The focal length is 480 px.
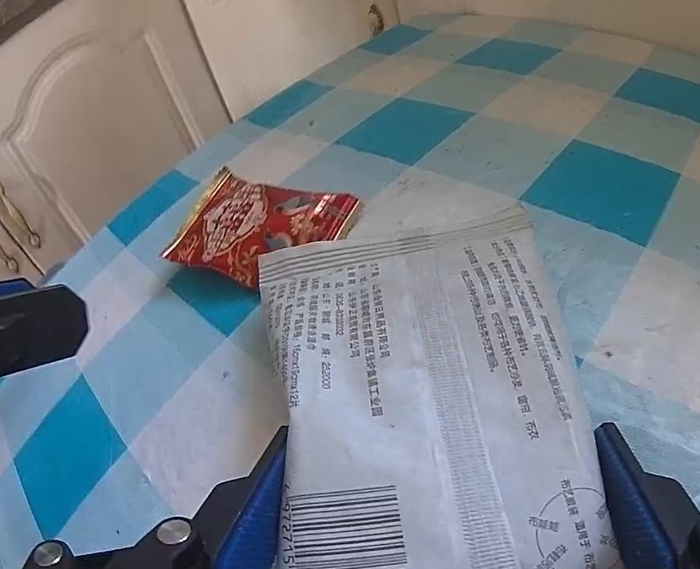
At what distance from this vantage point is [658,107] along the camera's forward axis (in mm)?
209

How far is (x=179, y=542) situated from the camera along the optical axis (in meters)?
0.072

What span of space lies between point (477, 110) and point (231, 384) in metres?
0.187

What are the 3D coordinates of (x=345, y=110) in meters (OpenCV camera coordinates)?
(-0.006, -0.105, 0.279)

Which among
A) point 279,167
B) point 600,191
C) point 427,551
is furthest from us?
point 279,167

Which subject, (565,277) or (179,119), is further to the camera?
(179,119)

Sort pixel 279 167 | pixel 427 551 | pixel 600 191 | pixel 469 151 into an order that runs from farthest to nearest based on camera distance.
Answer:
1. pixel 279 167
2. pixel 469 151
3. pixel 600 191
4. pixel 427 551

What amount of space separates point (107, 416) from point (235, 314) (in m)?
0.068

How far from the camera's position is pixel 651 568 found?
0.061m

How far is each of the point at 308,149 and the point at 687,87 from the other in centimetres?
22.9

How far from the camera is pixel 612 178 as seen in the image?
17.9 cm

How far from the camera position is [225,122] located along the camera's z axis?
0.800 meters

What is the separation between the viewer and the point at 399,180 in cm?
21.3

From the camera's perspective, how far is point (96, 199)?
2.215ft

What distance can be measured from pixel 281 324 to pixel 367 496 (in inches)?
2.38

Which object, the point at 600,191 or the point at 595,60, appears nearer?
the point at 600,191

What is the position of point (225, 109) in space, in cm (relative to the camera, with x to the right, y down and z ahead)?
(-23.0, -30.4, 78.8)

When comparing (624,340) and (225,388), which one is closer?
(624,340)

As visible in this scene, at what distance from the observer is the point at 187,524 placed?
0.253 ft

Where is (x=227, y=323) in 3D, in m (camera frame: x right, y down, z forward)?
(-0.048, 0.014, 0.182)

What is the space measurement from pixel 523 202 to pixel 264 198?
0.106 m

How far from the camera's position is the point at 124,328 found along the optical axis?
0.200 metres

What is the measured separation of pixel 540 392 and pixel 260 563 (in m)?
0.077
